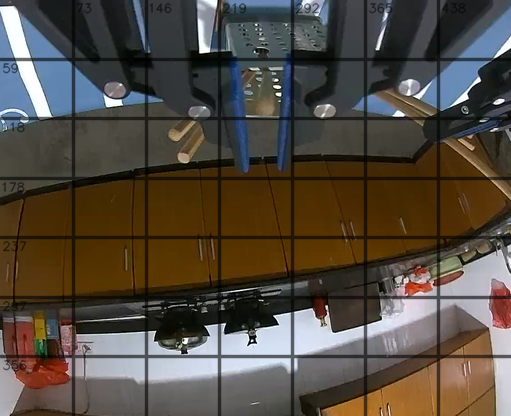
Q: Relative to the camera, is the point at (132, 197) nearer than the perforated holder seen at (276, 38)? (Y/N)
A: N
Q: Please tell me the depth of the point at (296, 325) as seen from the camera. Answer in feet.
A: 5.7 feet
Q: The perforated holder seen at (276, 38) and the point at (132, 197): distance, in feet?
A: 4.4 feet
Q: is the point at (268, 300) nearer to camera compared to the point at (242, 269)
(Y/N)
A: N
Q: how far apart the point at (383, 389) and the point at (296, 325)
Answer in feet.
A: 2.4 feet
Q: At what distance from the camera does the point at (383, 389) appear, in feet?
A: 4.1 feet
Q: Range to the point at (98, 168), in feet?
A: 4.6 feet
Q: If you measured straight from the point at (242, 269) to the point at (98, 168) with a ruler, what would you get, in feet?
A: 3.3 feet
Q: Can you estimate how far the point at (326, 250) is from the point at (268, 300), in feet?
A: 1.6 feet
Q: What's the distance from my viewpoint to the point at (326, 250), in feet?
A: 4.5 feet
